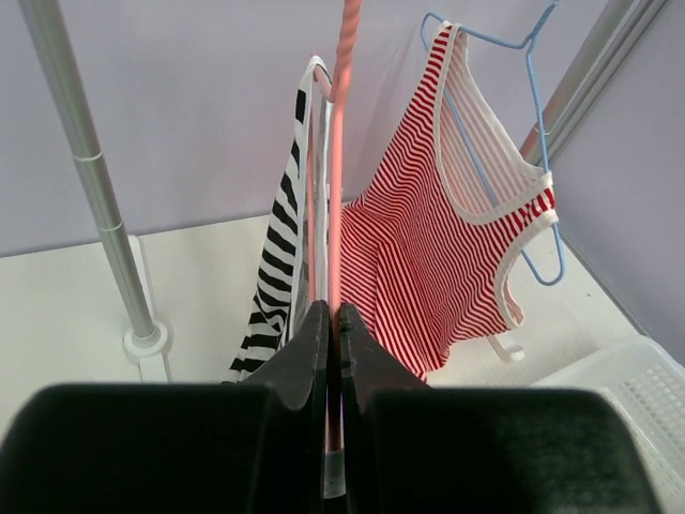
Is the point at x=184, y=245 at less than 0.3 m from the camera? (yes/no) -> no
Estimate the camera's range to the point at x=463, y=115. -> 0.500 m
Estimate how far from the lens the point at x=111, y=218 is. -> 0.374 m
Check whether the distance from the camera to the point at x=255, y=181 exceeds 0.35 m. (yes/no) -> yes
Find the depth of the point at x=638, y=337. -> 0.612 m
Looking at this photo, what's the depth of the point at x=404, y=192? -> 0.663 m
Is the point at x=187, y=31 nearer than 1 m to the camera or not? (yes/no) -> yes
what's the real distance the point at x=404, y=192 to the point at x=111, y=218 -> 0.426 m
